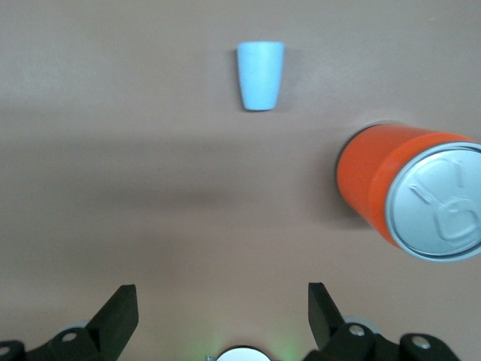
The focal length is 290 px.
1. Which sideways nudge to the light blue cup at column 259, row 58 is the risky one with the can at column 409, row 180 nearby, left or right from the camera's view?
right
2. Suppose a coordinate system puts the can at column 409, row 180 at a higher x than the light blue cup at column 259, row 58. Toward which image side, left or right, does x increase?
right
